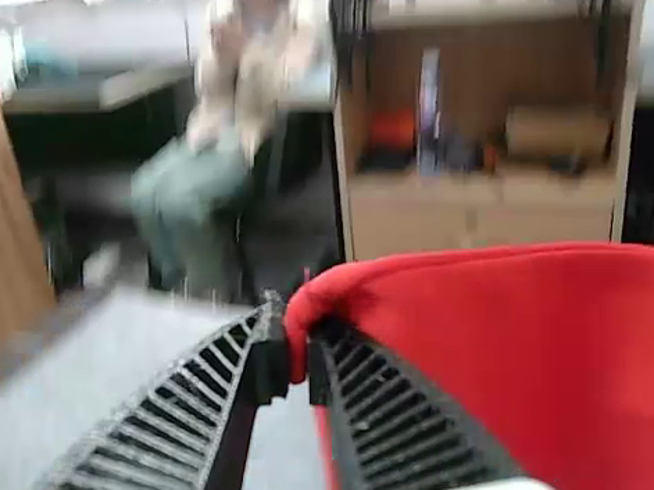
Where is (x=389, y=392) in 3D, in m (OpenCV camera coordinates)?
(0.010, 0.023, 0.102)

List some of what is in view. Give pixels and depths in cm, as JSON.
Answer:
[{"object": "wooden cabinet", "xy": [486, 146], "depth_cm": 129.4}]

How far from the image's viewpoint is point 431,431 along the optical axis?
0.306 ft

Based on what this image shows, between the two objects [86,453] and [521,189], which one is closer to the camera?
[86,453]

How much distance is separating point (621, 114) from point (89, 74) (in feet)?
4.892

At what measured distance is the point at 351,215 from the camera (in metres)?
1.237

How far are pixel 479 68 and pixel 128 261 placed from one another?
1291mm

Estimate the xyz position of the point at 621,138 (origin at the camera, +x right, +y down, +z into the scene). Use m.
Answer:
(0.519, -0.189, 1.119)

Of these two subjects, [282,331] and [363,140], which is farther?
[363,140]

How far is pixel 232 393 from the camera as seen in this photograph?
101mm

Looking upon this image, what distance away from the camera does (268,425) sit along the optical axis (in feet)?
1.872

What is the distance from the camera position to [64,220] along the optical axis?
2034mm

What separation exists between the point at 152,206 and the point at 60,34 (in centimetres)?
99.9

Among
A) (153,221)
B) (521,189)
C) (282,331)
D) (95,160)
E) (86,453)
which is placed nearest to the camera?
(86,453)

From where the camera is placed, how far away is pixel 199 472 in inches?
3.35

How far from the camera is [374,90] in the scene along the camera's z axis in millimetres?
1311

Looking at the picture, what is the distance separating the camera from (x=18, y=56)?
6.337ft

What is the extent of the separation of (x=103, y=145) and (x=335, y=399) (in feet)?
6.502
